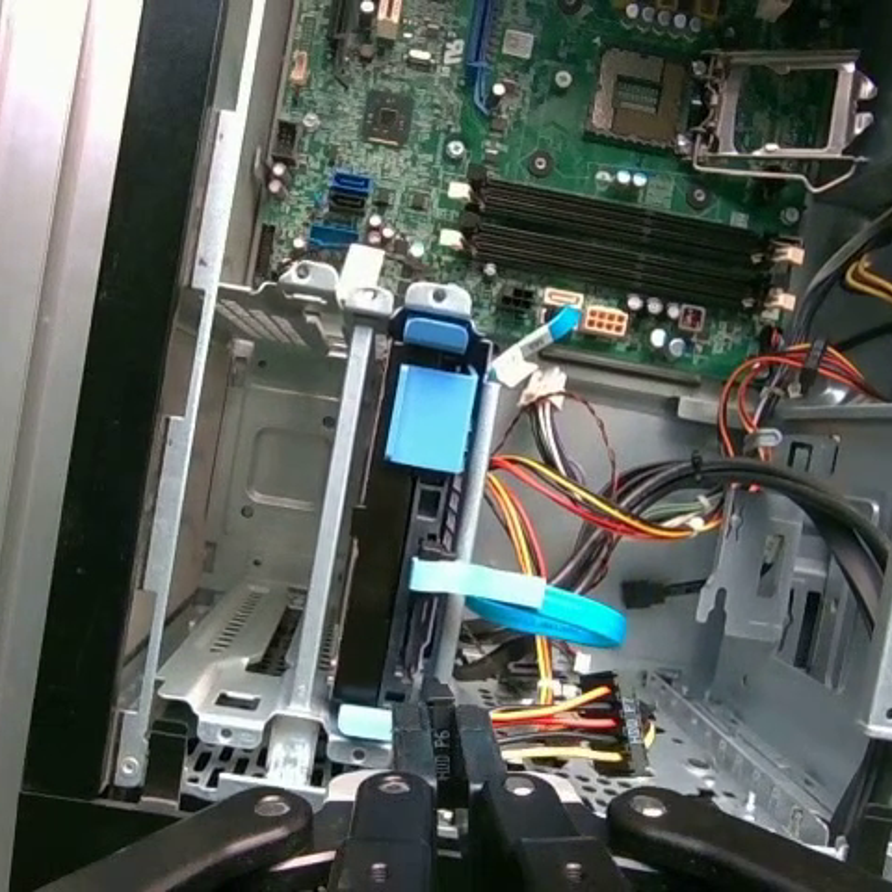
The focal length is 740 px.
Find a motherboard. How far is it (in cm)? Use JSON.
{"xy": [504, 144], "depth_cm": 33.3}
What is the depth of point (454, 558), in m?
0.203
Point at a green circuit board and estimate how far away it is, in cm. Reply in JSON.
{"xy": [417, 147], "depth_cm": 33.1}
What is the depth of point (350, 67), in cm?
32.8
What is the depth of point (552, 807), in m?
0.101
